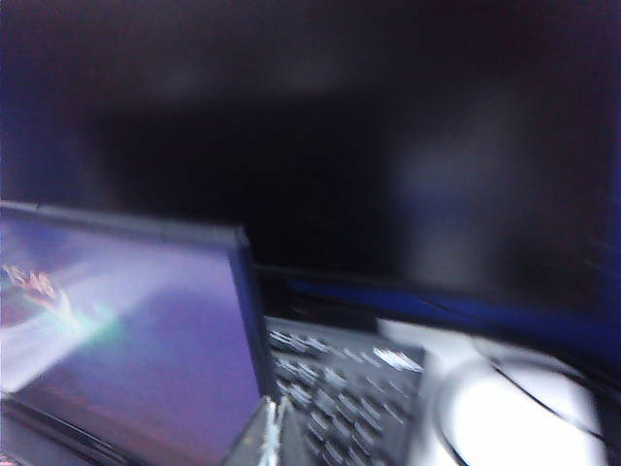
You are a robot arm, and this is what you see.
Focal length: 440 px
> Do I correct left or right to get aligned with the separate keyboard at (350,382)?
Confirmed: right.
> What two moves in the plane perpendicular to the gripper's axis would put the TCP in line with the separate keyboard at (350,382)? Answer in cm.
Shift 3.5 centimeters to the right and 22.7 centimeters down.
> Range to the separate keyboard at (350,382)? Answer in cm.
Estimated at 37.9 centimeters.
